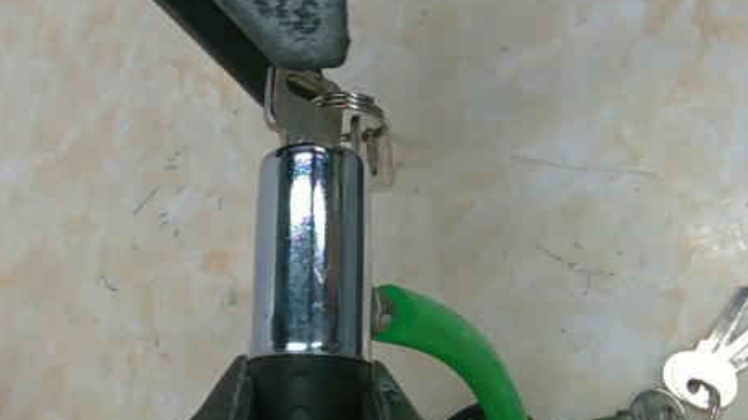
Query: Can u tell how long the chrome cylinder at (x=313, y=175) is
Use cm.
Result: ~3.7 centimeters
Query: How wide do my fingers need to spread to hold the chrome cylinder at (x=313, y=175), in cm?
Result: ~2.0 centimeters
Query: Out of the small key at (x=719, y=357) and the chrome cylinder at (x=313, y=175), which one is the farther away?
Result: The small key
